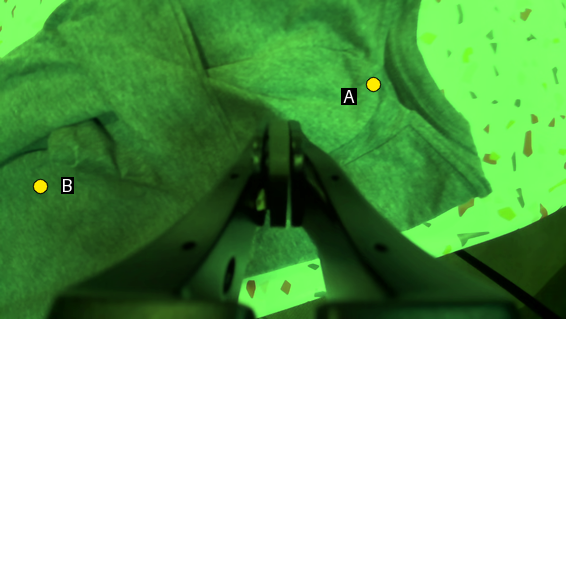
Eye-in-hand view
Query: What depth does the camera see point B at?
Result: 17.3 centimetres
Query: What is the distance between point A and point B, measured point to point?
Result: 25.7 centimetres
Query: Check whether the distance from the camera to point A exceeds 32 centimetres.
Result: no
